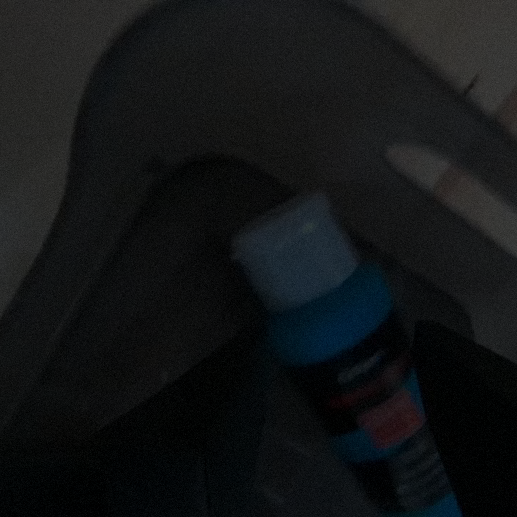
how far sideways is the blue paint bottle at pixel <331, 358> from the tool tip Left 5 mm.
